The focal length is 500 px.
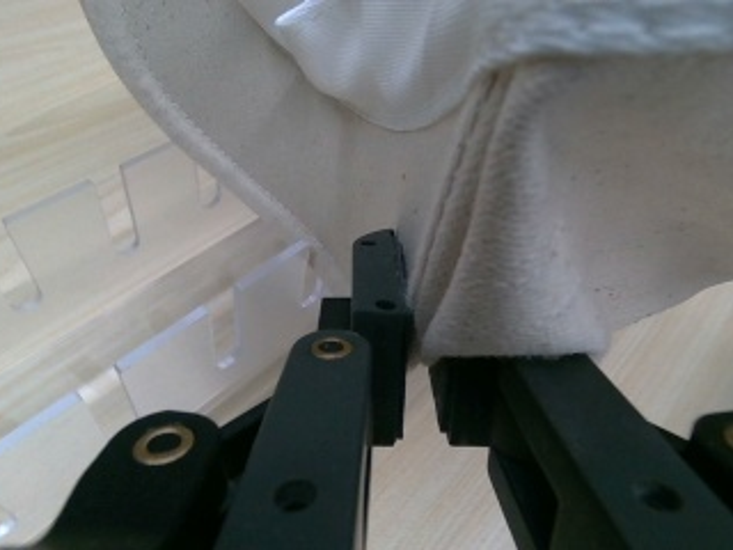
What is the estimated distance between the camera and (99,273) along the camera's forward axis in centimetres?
19.4

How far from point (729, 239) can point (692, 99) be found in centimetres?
2.8

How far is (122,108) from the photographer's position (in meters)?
0.276

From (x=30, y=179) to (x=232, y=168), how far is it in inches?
6.21

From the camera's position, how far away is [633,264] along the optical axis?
81mm

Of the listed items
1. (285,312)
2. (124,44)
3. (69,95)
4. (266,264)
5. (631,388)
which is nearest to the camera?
(124,44)

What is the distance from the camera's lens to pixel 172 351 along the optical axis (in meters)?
0.144

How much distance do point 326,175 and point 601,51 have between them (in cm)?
9.7

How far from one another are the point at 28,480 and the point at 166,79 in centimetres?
11.1

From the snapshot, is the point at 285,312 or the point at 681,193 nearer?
the point at 681,193

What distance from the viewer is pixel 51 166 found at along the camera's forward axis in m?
0.247

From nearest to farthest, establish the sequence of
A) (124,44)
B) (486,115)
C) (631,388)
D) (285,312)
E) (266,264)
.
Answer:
(486,115) → (124,44) → (266,264) → (285,312) → (631,388)

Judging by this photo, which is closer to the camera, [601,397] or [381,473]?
[601,397]

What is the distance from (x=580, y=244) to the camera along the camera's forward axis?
0.075 metres

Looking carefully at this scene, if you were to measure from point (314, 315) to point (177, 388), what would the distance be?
0.201 ft

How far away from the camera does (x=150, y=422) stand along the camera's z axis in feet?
0.210

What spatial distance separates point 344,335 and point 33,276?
0.144 m

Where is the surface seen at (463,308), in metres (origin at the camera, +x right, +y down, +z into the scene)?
(0.015, 0.005, 0.078)

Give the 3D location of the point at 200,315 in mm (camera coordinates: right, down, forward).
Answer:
(-48, 12, 145)

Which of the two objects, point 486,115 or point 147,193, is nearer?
point 486,115

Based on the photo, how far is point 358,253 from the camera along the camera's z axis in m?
0.106

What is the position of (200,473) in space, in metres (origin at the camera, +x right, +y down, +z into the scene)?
(-0.019, 0.022, 0.056)

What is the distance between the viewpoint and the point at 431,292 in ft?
0.274
